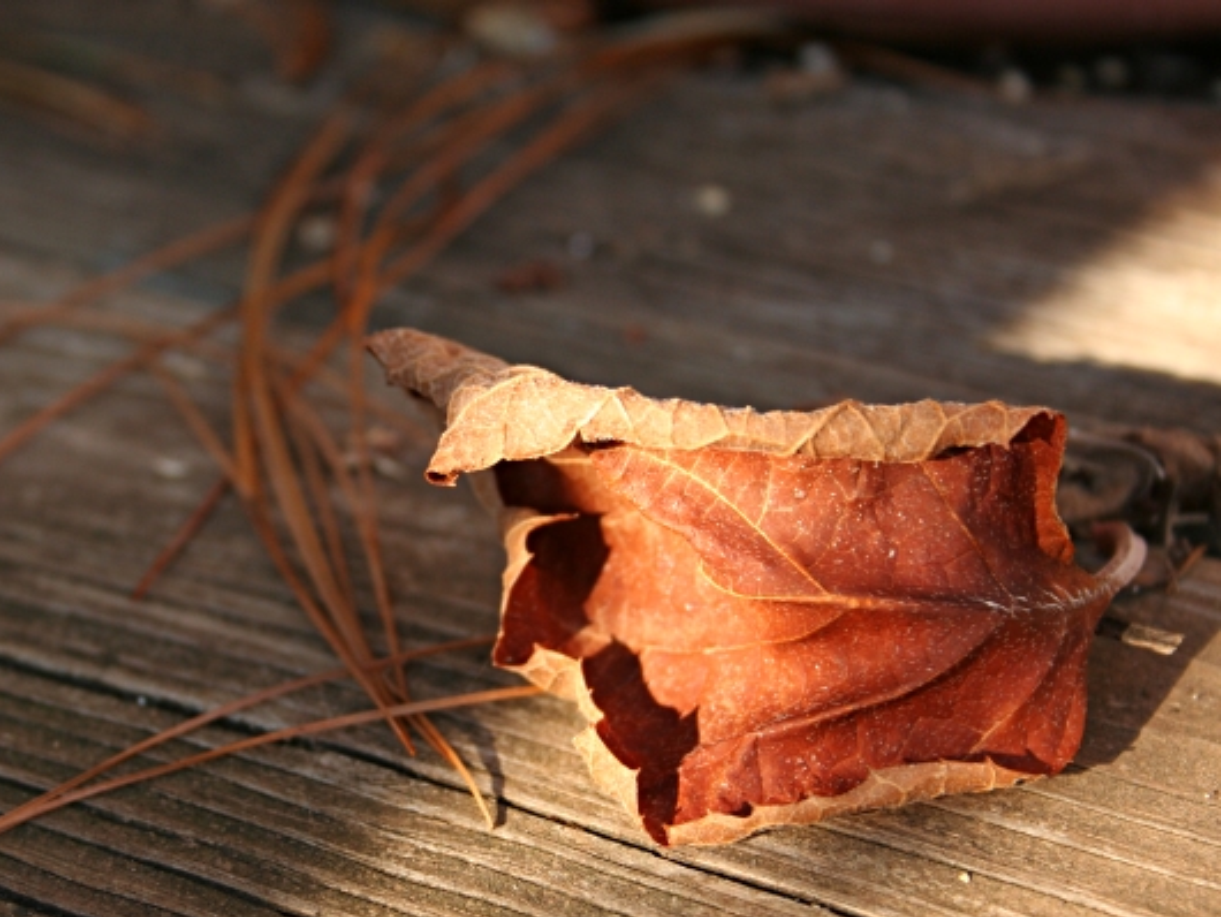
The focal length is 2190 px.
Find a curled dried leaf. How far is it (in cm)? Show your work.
Position in the image: (777, 586)
Edges: (431, 475), (1081, 676)
Apparent span = sqrt((1081 - 431)^2 + (676 - 475)^2) = 680 px
Real span: about 6.5 cm
Depth = focal length * real span / apparent span = 2190 * 6.5 / 680 = 20.9 cm
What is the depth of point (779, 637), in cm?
21.0
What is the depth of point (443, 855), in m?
0.215
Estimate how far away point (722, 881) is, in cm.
21.0
